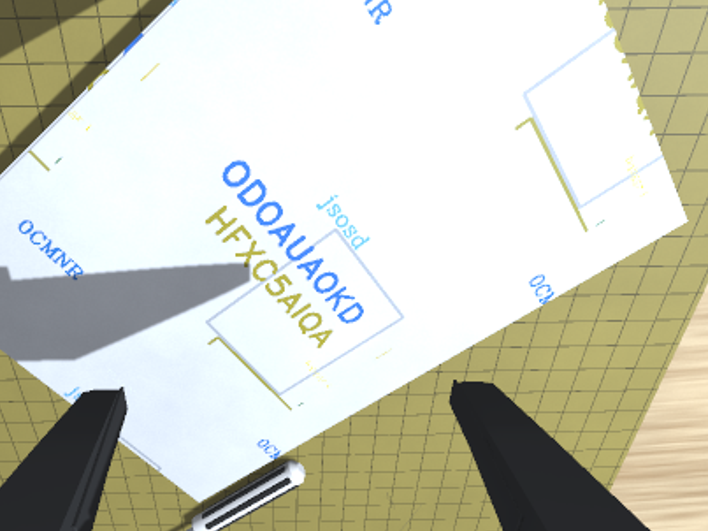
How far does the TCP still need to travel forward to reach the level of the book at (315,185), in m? Approximately 0.079 m.
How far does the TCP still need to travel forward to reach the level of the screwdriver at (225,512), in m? Approximately 0.087 m.
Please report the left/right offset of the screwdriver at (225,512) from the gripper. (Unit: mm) Left 24 mm.
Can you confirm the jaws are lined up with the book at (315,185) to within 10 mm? No.
